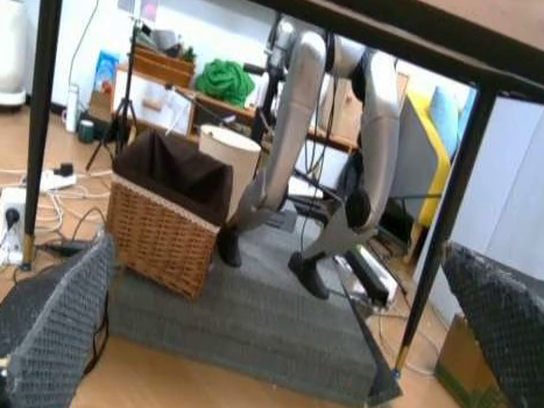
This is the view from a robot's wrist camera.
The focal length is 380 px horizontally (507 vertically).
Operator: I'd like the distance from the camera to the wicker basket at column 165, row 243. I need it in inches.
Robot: approx. 40.6 inches
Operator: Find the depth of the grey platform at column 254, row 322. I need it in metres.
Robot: approx. 1.073 metres
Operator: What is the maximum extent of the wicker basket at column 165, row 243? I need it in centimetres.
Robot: approx. 28.9 centimetres
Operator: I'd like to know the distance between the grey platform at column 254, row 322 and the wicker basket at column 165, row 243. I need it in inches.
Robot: approx. 11.8 inches
